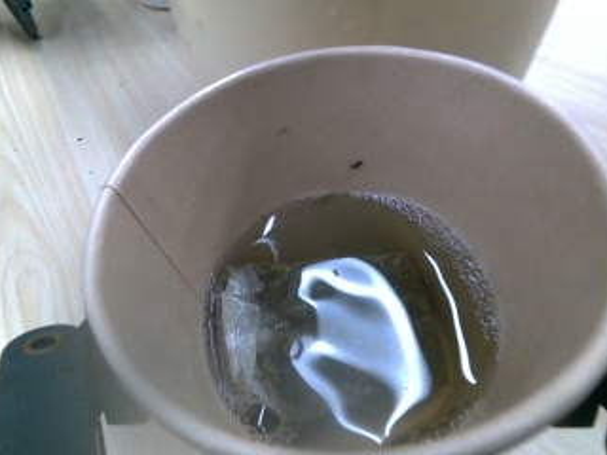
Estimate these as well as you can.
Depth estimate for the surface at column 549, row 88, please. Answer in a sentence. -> The surface at column 549, row 88 has a depth from the camera of 20.7 centimetres.
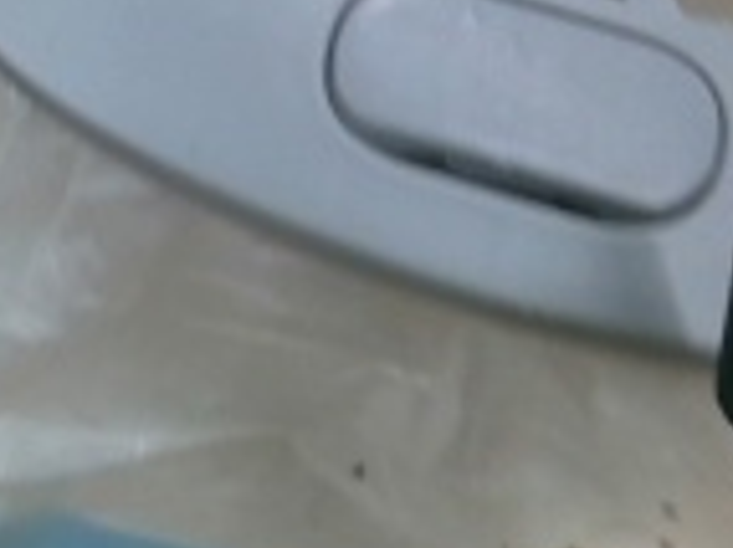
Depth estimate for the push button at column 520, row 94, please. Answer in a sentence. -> The push button at column 520, row 94 has a depth from the camera of 11.8 centimetres.
